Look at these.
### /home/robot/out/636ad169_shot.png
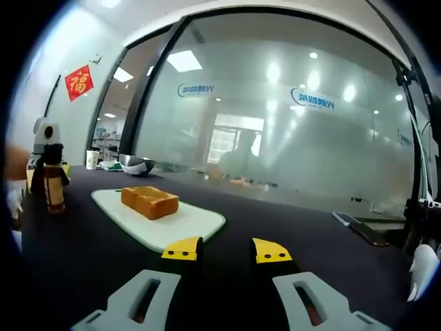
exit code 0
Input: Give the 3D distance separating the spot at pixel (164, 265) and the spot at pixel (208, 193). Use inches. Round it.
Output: 21 in
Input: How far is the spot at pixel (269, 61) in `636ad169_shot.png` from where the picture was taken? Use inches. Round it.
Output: 25 in
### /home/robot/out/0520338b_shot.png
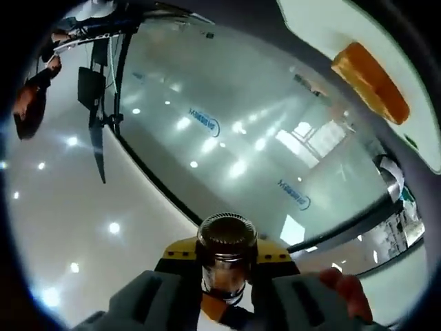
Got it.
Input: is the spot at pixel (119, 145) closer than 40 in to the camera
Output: no
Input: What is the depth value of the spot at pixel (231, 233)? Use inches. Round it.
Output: 4 in
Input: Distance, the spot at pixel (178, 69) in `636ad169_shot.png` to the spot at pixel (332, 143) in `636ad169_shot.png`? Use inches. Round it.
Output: 42 in
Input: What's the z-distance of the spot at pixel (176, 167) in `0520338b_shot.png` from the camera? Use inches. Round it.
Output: 47 in
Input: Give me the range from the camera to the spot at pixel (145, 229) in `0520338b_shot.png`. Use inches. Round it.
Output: 48 in
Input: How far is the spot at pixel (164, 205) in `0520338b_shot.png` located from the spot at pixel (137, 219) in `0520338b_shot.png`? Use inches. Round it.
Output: 14 in
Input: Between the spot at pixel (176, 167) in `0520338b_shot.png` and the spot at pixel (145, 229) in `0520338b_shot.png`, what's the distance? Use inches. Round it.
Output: 29 in
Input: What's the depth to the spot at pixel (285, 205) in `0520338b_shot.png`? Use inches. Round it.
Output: 32 in
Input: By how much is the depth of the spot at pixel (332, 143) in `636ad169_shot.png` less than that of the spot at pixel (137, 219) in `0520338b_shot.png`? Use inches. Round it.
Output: 26 in
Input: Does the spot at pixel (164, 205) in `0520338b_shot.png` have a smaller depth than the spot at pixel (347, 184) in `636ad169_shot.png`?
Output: no
